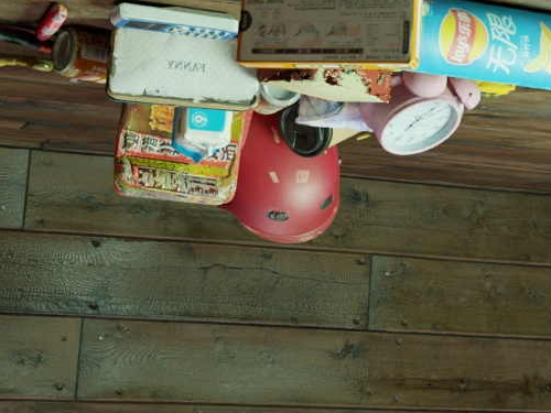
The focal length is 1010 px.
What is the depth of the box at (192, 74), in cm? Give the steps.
Edge pixels: (108, 64), (257, 80)
Physical size across the view ~ 16.5 cm
Size in pixels = sqrt((257 - 108)**2 + (80 - 64)**2) = 150 px
Distance from the camera = focal length * physical size / size in pixels = 1010 * 16.5 / 150 = 111.1 cm
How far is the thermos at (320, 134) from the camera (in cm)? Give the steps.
Edge pixels: (278, 124), (362, 124)
Physical size across the view ~ 11.9 cm
Size in pixels = 362 - 278 = 84 px
Distance from the camera = focal length * physical size / size in pixels = 1010 * 11.9 / 84 = 143.1 cm
